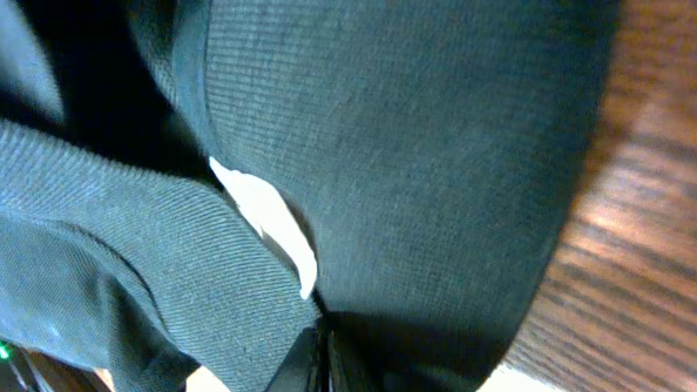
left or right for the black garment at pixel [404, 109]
Right.
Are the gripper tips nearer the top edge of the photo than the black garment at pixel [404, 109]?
No.
